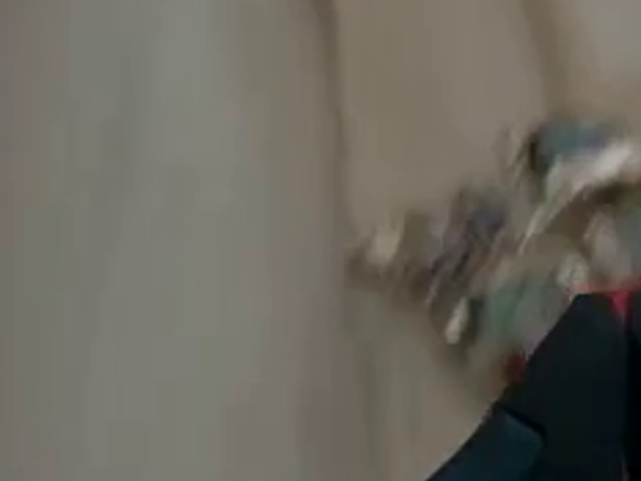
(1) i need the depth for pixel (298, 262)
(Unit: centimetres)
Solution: About 28.0 centimetres from the camera.
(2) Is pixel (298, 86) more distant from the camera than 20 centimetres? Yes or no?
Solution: yes
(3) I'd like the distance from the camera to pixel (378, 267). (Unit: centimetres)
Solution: Its depth is about 27.3 centimetres.
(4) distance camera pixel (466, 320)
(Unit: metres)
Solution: Close to 0.250 metres.
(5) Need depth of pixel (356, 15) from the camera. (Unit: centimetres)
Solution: Roughly 32.8 centimetres from the viewpoint.
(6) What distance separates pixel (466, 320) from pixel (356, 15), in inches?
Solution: The distance is about 5.3 inches.
